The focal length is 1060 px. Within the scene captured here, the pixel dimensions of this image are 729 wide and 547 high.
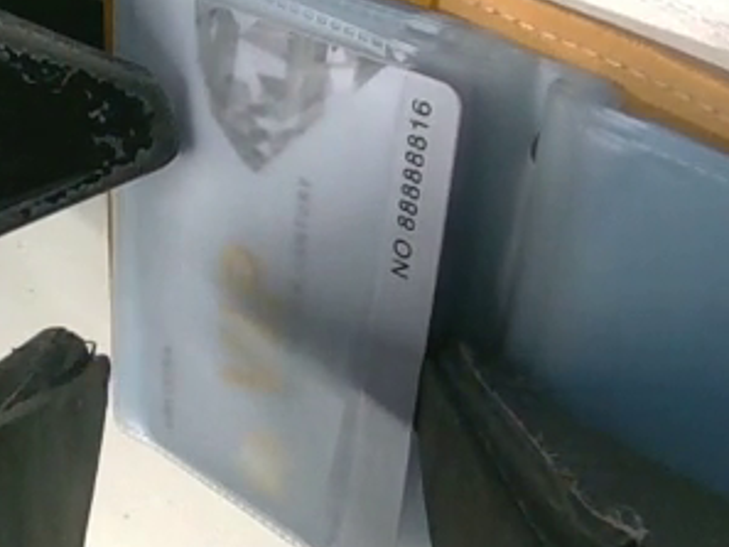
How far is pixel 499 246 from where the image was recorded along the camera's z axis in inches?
5.27

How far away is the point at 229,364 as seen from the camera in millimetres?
171

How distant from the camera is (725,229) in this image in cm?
11.1

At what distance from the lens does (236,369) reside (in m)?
0.170

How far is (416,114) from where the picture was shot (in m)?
0.129

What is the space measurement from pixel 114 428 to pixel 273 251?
0.104m

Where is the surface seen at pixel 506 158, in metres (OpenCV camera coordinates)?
(0.017, -0.014, 0.129)

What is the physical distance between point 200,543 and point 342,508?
0.254ft

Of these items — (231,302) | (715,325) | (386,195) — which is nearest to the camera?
(715,325)

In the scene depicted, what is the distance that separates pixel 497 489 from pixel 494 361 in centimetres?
3.6

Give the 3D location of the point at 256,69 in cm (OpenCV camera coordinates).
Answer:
(-1.5, -2.8, 14.3)

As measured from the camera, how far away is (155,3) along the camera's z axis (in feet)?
0.494

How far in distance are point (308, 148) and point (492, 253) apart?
0.094ft

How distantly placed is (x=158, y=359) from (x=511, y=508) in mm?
98

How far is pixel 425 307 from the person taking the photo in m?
0.140

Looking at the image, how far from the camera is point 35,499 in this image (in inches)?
4.35

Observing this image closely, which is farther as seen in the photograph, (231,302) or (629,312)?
(231,302)

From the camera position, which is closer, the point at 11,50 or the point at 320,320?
the point at 11,50

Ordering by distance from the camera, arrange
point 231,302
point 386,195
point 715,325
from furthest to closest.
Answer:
point 231,302, point 386,195, point 715,325

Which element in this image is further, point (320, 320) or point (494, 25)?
point (320, 320)

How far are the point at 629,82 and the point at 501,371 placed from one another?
3.7 centimetres

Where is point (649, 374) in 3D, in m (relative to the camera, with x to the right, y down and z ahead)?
(0.032, 0.011, 0.124)

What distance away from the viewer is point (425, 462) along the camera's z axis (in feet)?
0.490
